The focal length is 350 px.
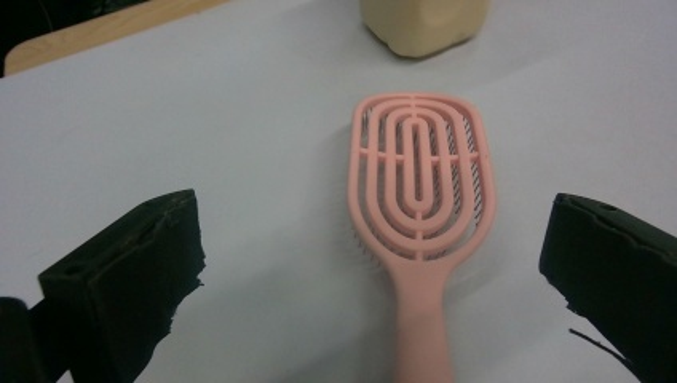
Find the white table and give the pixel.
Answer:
[160,144]

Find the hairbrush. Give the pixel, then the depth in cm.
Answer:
(419, 198), 17.7 cm

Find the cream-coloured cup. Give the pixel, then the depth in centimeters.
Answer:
(423, 24), 24.2 centimeters

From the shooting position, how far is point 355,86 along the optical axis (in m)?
0.265

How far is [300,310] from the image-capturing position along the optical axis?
18.1 centimetres

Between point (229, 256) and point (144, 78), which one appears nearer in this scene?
point (229, 256)

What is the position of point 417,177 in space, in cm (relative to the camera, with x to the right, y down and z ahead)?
(4.2, -0.7, 18.4)

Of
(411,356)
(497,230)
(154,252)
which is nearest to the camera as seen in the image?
(154,252)

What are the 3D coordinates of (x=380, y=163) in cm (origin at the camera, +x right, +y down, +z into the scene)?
(2.3, -1.5, 18.6)

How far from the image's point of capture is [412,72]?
10.52 inches

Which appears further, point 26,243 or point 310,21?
point 310,21

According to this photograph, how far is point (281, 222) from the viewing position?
0.209m

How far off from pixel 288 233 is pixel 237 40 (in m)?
0.201

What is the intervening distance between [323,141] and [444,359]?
153mm

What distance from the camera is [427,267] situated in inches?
6.35

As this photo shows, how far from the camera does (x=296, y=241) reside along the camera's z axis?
7.95 inches

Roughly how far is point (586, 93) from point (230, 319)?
0.902ft

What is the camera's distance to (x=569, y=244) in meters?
0.082

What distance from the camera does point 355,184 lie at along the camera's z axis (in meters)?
0.173

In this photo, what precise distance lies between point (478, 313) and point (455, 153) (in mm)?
83
